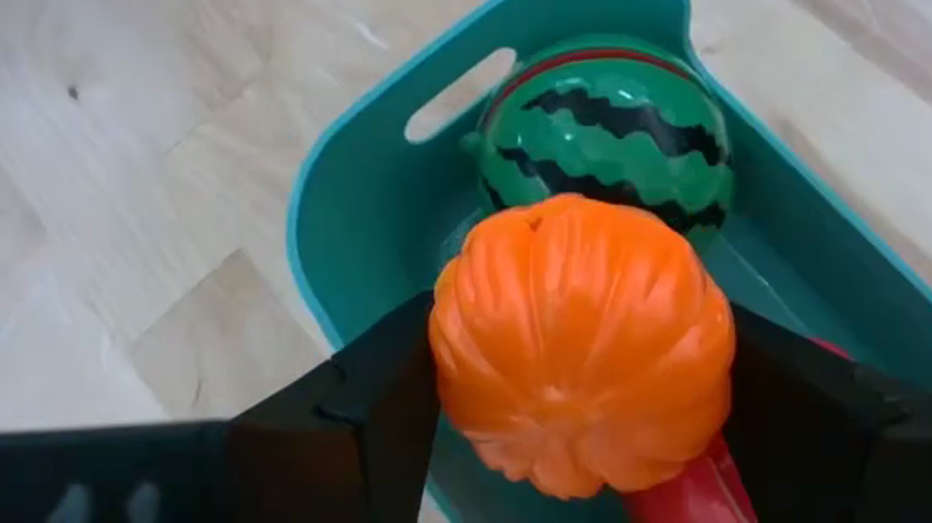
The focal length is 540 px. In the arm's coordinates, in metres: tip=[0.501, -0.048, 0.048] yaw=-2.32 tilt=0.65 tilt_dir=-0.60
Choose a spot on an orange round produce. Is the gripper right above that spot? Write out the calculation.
Orange round produce: at (583, 335)
Spot straight below the gripper: (583, 323)
Gap right in the image ≈ 0.001 m
Gap up in the image ≈ -0.006 m
Image right, in the arm's axes = (cos(yaw), sin(yaw)) = (cos(-2.32), sin(-2.32)) = (-0.681, -0.732)
Image up, in the arm's axes = (-sin(yaw), cos(yaw)) = (0.732, -0.681)
Move = gap right × image right + gap up × image up = 0.001 × (-0.681, -0.732) + (-0.006) × (0.732, -0.681) = (-0.005, 0.003) m
Target = tip + move = (0.501, -0.048) + (-0.005, 0.003) = (0.496, -0.045) m
Distance to move = √((-0.005)² + 0.003²) = 0.006 m
Lined up (within 0.02 m)? 0.006 < 0.02, so yes
